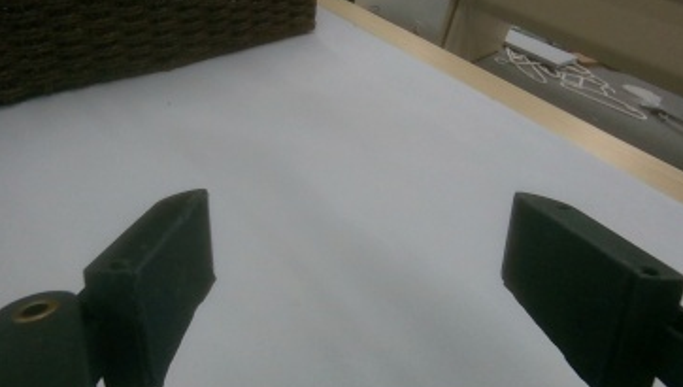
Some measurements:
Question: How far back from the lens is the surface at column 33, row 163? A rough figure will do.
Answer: That's 27cm.

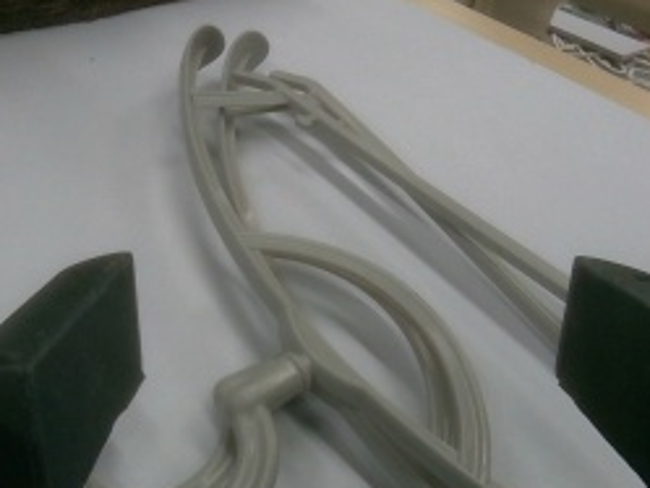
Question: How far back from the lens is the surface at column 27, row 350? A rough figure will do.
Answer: That's 7cm.

